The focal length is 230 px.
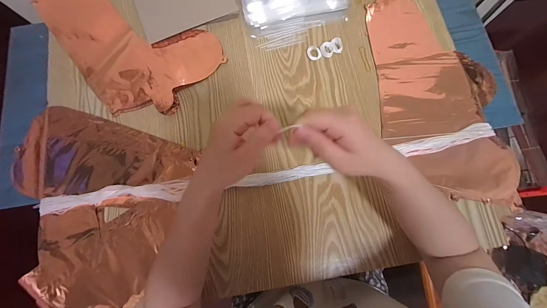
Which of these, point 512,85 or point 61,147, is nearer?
point 61,147

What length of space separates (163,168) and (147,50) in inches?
9.67

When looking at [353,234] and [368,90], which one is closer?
[353,234]

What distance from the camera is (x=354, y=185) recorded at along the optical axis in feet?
1.312

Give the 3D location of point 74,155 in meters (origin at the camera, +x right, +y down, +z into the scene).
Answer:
(-0.365, 0.003, 0.421)

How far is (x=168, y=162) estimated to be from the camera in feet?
1.367

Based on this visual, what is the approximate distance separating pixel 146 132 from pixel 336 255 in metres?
0.401

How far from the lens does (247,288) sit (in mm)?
368

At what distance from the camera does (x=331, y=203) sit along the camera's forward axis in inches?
15.47

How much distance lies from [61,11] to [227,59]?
38.5cm

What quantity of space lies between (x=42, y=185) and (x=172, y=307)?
1.138 ft

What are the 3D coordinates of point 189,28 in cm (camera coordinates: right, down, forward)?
(-17.5, -26.2, 48.1)

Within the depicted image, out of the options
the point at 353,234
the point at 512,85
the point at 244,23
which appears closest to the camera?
the point at 353,234

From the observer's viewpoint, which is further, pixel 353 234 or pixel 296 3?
pixel 296 3

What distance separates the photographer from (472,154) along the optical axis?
0.401 meters

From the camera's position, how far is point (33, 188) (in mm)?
421

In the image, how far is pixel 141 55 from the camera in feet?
1.512

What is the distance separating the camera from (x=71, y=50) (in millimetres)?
473

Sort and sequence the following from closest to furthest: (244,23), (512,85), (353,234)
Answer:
(353,234) → (244,23) → (512,85)

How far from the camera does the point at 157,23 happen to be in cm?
47.4

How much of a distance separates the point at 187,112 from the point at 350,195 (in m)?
0.335

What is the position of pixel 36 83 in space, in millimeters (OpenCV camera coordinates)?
(-508, -150, 493)

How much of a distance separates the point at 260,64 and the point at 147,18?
256mm
